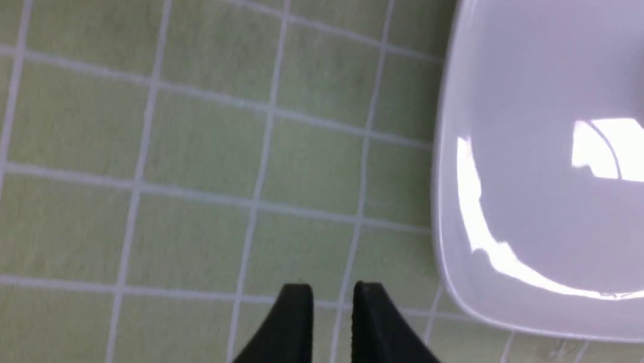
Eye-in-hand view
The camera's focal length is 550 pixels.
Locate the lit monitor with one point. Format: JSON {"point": null}
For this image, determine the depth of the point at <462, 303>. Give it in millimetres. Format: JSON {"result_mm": 246}
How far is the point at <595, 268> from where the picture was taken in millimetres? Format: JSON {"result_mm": 293}
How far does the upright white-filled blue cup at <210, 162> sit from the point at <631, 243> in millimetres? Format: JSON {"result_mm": null}
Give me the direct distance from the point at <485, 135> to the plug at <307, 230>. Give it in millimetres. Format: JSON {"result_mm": null}
